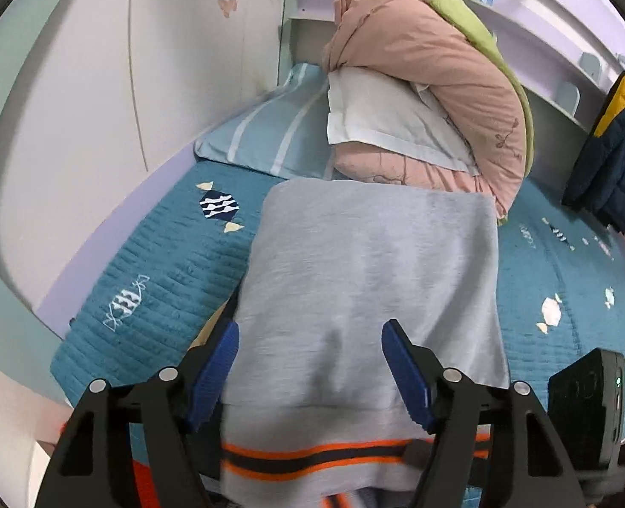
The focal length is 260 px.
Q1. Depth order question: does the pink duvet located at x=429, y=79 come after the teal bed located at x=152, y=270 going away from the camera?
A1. yes

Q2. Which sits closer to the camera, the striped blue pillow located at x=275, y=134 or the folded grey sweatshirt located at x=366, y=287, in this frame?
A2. the folded grey sweatshirt

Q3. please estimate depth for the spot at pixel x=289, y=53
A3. 30.2 inches

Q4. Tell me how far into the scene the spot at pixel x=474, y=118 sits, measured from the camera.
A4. 15.6 inches

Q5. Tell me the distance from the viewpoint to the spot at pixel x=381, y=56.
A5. 15.6 inches

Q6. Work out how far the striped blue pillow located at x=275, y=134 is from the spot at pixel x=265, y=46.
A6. 16.9 inches

